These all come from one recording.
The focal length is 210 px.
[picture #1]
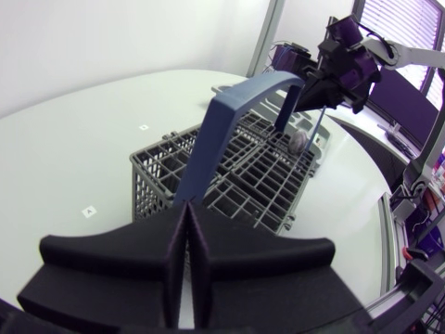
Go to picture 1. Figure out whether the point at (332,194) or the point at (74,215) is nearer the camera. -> point at (74,215)
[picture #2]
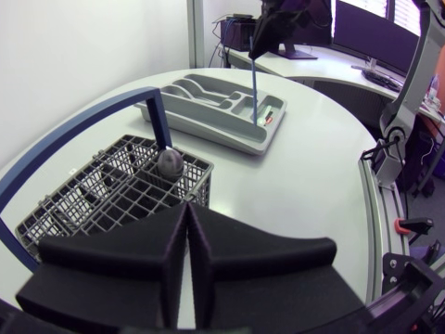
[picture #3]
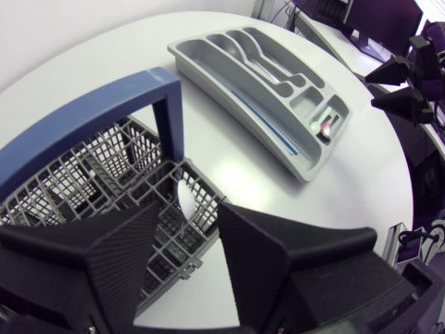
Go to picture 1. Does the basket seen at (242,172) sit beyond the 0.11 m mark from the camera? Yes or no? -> Yes
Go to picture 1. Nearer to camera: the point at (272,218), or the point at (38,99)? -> point at (272,218)
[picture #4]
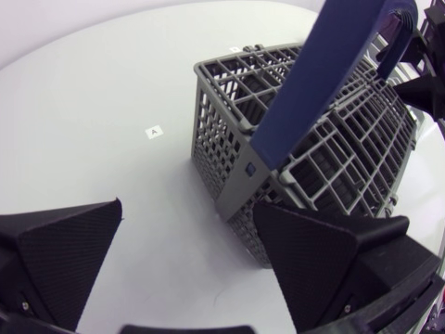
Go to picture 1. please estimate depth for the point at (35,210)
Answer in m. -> 0.199
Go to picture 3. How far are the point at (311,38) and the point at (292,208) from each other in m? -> 1.028
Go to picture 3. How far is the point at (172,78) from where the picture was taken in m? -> 0.094
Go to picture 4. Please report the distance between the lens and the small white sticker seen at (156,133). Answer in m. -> 0.233
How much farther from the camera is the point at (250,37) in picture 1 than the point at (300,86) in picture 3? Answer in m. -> 0.813
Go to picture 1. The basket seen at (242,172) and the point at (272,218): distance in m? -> 0.058
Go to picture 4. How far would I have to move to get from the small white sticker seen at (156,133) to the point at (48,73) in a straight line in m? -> 0.258
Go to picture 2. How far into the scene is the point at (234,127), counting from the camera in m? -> 0.508
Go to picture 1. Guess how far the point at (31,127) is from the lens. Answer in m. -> 0.298
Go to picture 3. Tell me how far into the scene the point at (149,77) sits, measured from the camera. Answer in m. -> 0.088
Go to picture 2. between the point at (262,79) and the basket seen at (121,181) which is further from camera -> point at (262,79)
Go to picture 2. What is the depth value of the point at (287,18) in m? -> 0.260
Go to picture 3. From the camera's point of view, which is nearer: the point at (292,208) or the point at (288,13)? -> point at (292,208)
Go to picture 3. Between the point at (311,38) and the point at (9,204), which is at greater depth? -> point at (311,38)
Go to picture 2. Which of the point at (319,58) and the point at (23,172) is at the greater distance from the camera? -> point at (319,58)
